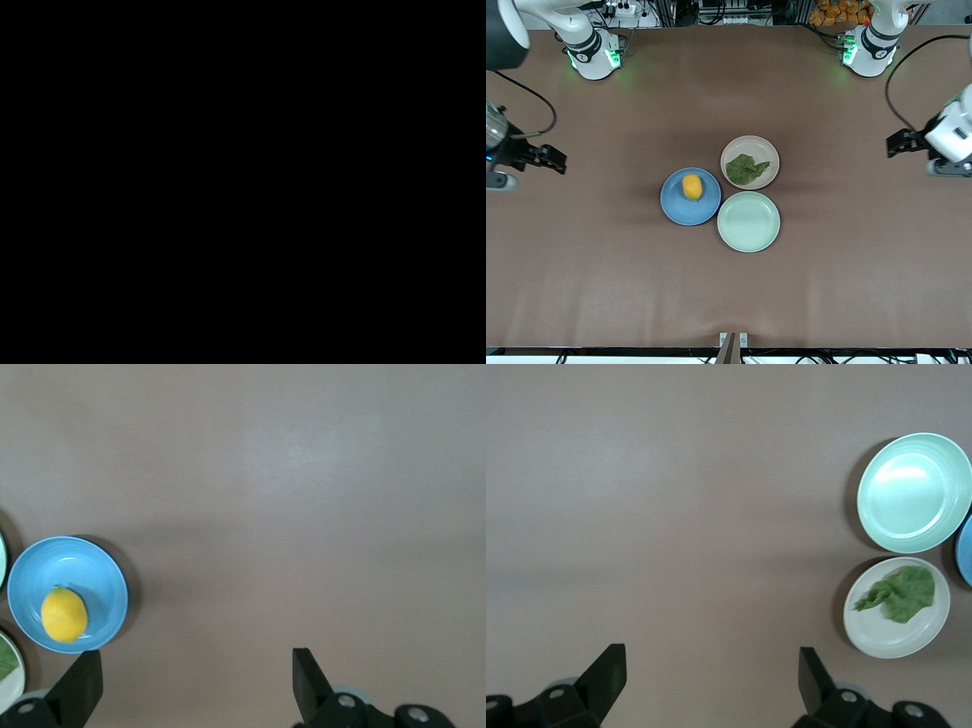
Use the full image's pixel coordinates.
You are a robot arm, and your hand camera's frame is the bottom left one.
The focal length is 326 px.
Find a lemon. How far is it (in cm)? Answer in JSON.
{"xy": [64, 614], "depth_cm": 49.2}
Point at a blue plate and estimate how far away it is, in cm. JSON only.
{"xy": [75, 561], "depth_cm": 53.6}
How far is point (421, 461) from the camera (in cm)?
50.5
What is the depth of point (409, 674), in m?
0.551
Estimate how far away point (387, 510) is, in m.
0.517
